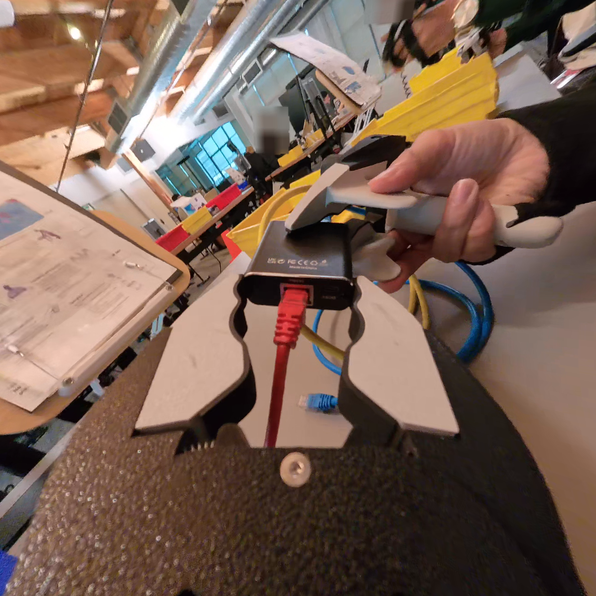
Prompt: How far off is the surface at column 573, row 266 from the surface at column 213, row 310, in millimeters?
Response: 262 mm.

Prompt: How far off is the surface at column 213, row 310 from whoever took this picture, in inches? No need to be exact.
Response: 4 in.

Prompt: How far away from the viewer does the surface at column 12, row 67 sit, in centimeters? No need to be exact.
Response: 309 cm.

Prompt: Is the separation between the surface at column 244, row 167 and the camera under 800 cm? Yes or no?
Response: Yes.

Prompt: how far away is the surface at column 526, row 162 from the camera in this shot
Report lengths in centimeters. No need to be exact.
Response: 16 cm.

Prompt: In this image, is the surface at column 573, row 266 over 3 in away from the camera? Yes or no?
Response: Yes.

